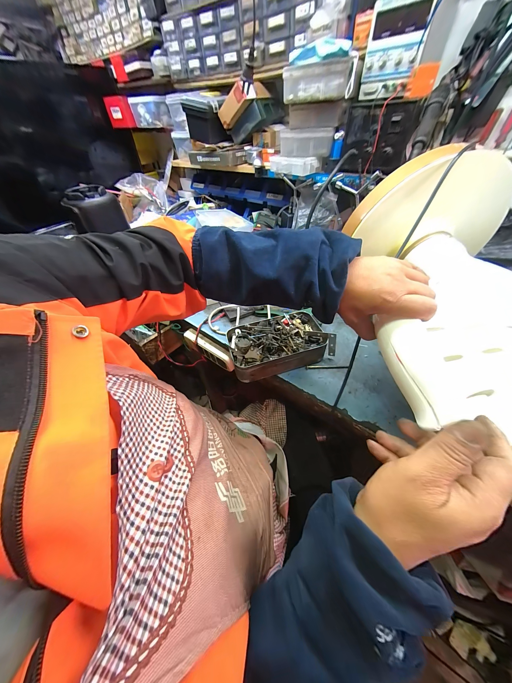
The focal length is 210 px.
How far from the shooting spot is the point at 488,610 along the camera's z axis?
572mm

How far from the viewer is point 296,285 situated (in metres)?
0.283

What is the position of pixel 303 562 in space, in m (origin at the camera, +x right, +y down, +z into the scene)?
(0.044, 0.208, 0.202)

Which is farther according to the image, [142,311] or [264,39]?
[264,39]

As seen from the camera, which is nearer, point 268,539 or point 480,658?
point 268,539

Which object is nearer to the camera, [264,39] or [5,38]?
[264,39]

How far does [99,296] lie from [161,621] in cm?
27.0

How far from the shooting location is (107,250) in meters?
0.240

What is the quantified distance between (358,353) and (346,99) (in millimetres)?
643

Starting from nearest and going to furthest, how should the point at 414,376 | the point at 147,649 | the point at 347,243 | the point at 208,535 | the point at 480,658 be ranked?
the point at 147,649 → the point at 208,535 → the point at 414,376 → the point at 347,243 → the point at 480,658

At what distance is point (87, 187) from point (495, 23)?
4.084 ft

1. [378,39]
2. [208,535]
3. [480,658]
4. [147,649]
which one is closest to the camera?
[147,649]

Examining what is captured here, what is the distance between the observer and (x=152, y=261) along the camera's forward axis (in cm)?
27.4

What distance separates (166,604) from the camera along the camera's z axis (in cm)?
15.4

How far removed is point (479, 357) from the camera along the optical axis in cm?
23.9

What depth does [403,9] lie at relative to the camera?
1.482 feet

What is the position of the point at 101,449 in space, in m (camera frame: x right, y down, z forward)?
(-0.095, 0.066, 0.131)

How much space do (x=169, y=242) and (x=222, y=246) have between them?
0.070 meters

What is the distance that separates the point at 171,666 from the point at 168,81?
1609 millimetres

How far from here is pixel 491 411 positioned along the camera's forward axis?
0.214m

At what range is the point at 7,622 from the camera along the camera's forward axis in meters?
0.107

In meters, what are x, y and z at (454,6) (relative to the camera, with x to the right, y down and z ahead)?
(0.474, -0.800, 0.512)

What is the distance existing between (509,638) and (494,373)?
107.9cm
